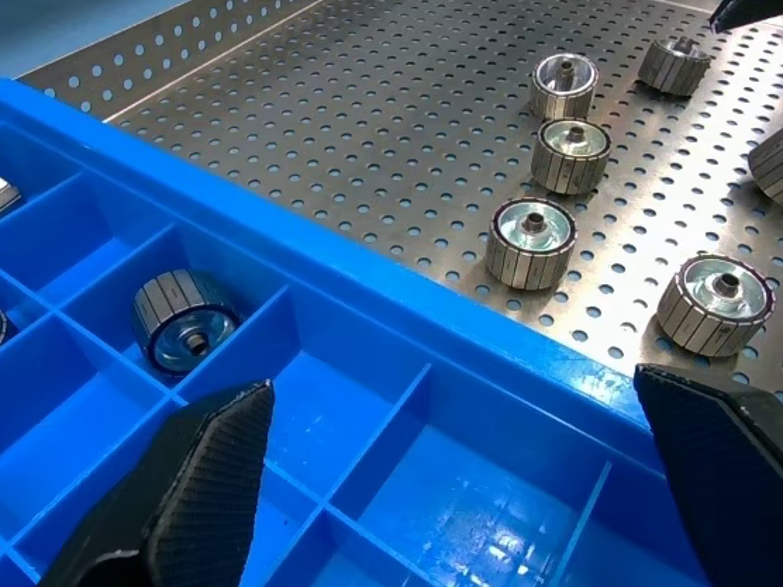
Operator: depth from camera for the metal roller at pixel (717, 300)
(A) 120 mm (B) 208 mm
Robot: (B)
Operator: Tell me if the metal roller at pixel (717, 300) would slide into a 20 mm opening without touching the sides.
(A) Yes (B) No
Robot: (B)
